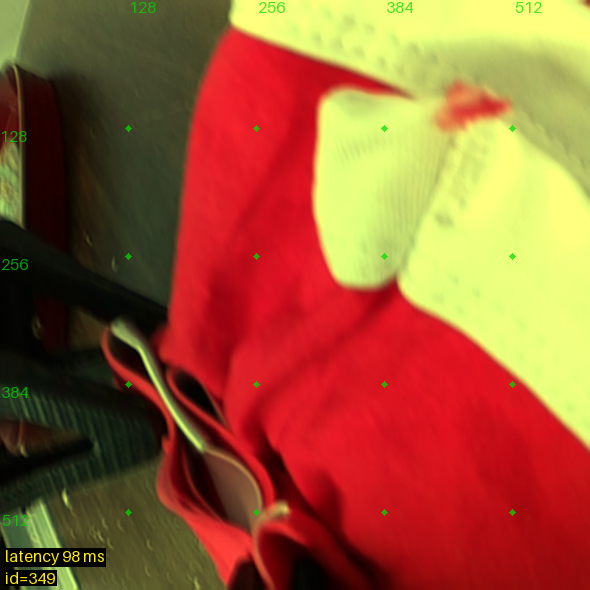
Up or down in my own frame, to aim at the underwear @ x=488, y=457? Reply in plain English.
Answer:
Up, toward the underwear @ x=488, y=457.
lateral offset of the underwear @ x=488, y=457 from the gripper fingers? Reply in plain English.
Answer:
Around 1.3 inches right.
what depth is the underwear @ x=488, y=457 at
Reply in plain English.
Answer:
It's 2.6 inches away.
